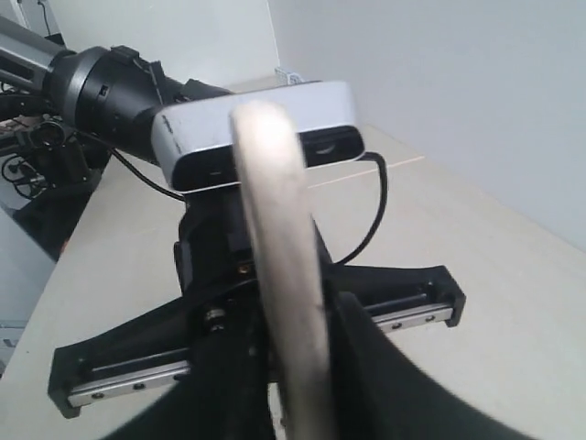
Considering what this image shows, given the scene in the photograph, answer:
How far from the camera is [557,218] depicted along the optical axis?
560 millimetres

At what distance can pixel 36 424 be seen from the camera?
0.461 m

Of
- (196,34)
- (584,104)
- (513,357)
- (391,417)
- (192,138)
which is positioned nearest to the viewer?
(391,417)

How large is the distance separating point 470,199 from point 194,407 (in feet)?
2.204

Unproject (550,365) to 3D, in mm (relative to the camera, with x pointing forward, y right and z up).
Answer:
(401, 228, -143)

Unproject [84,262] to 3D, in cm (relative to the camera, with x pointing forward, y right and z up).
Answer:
(75.8, -34.5, -9.9)

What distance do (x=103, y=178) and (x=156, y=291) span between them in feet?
2.020

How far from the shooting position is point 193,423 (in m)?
0.066

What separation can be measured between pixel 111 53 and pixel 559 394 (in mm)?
419

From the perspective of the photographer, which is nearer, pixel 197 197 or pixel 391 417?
pixel 391 417

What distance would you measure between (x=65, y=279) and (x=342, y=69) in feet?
2.703

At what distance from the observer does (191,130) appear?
0.155 m

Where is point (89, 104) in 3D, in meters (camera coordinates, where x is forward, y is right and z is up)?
(0.243, -0.108, 0.053)

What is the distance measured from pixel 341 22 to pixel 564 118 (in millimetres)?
713

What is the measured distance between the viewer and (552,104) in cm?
51.3

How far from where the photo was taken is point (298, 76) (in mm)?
1389

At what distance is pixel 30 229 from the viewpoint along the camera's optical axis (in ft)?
4.250

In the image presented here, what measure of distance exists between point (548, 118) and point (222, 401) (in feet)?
1.842

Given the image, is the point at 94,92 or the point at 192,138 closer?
the point at 192,138

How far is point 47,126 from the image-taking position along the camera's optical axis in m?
1.023

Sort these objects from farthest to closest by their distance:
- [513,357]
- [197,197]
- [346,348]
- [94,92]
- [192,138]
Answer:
[513,357], [94,92], [197,197], [192,138], [346,348]

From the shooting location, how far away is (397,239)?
0.622m

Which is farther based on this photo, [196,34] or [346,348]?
[196,34]
